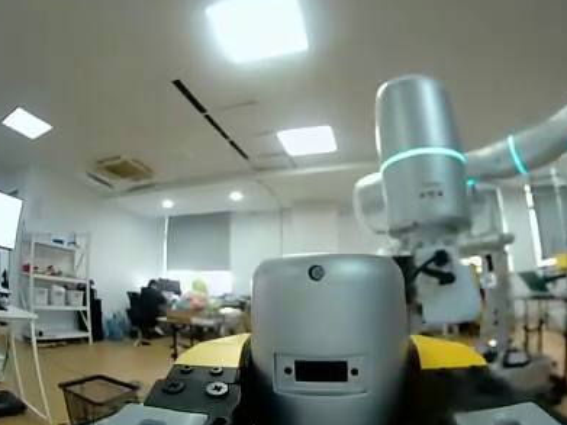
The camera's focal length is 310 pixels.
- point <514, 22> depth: 1.46 metres.
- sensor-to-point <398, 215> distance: 0.29 metres.
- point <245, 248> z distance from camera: 5.36 metres.
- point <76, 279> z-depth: 3.97 metres.
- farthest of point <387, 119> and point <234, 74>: Point <234, 74>.
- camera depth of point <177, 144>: 3.52 metres.
